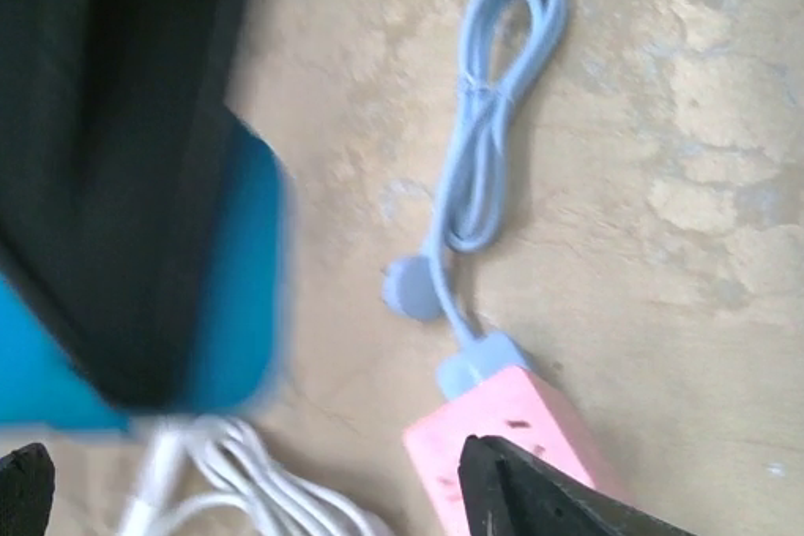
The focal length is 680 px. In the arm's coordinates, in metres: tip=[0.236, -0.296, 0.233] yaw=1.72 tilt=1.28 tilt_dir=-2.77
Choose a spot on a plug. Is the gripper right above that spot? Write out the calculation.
Plug: pixel (513, 409)
Where the gripper would land: (267, 447)
Error right in the picture ≈ 0.011 m
Error up in the picture ≈ 0.038 m
Picture right, in the arm's axes = (cos(yaw), sin(yaw)) = (cos(1.72), sin(1.72)) = (-0.149, 0.989)
Picture up, in the arm's axes = (-sin(yaw), cos(yaw)) = (-0.989, -0.149)
Move = error right × picture right + error up × picture up = 0.011 × (-0.149, 0.989) + 0.038 × (-0.989, -0.149) = (-0.039, 0.005) m
New position = tip + move = (0.236, -0.296) + (-0.039, 0.005) = (0.197, -0.291) m
Length of the move = √((-0.039)² + 0.005²) = 0.039 m
Lined up (within 0.02 m)? 0.039 ≥ 0.02, so no
